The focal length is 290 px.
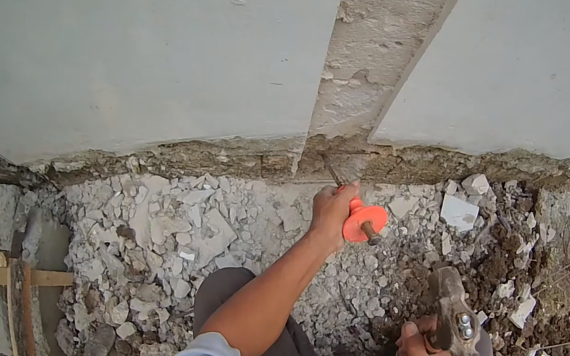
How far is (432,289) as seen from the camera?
9.18 inches

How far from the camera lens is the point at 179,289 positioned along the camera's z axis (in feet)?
1.764

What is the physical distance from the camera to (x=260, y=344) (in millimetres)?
356

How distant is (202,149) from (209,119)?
0.368 ft

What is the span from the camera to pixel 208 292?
435 millimetres

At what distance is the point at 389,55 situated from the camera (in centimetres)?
30.4

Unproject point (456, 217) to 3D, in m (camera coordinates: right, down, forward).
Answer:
(0.451, 0.100, 0.655)

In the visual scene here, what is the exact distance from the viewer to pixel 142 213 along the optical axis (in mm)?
569

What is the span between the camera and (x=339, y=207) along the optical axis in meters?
0.443

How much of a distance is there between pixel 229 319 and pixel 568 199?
48.29 inches

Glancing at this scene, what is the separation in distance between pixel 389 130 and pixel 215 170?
359 millimetres

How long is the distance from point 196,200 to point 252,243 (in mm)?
165

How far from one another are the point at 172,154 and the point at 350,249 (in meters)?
0.488

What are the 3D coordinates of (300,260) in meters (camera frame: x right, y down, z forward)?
(0.021, 0.122, 0.412)

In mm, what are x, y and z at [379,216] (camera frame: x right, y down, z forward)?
(152, 62, 442)

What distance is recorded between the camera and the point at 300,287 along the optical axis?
407 mm

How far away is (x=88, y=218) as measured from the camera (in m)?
0.573

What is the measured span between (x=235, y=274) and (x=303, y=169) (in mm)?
324
